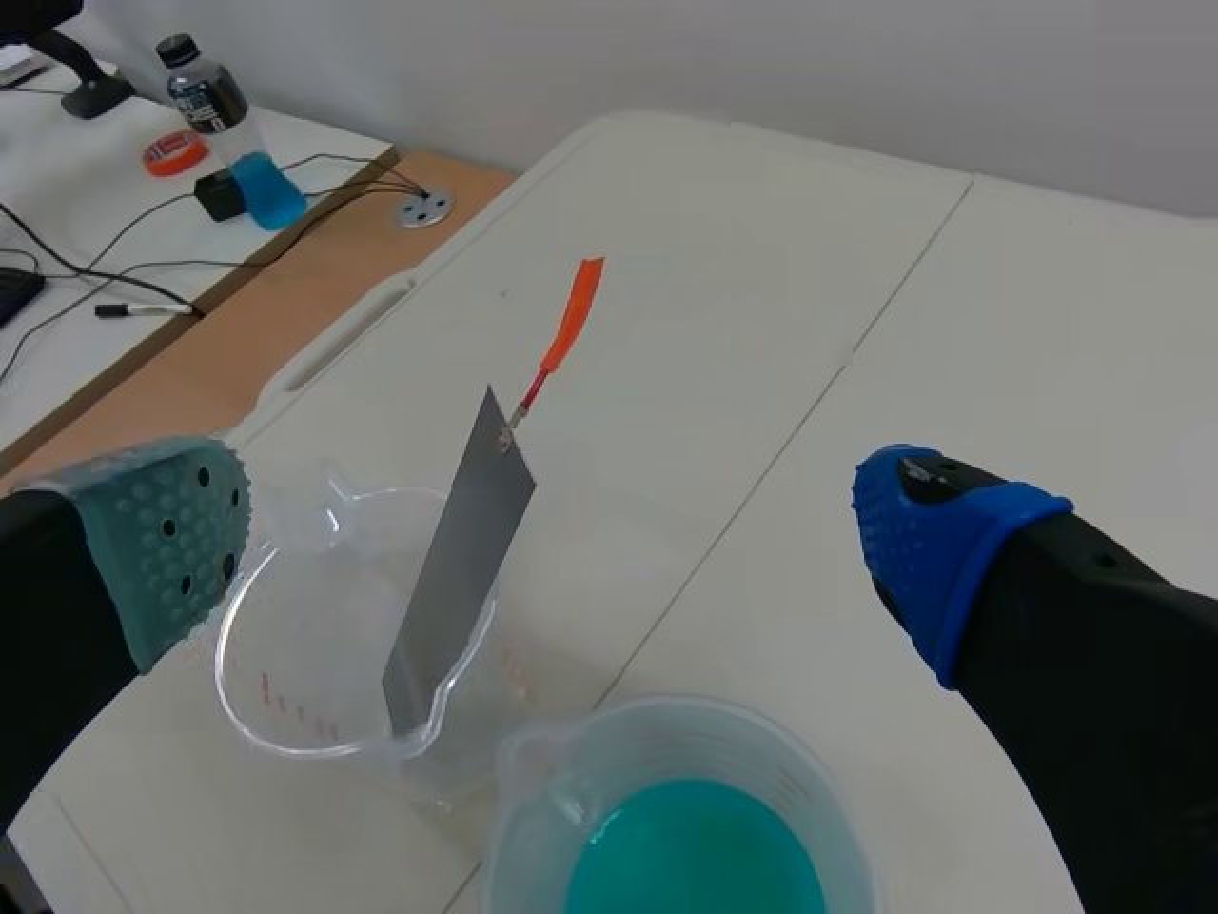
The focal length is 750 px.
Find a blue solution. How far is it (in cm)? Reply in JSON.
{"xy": [689, 854], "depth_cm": 23.4}
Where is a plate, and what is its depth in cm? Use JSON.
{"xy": [459, 556], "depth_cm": 23.2}
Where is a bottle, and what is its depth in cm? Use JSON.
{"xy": [200, 86], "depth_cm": 78.9}
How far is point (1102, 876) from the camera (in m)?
0.07
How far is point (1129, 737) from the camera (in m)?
0.07
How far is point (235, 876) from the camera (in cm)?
27.9
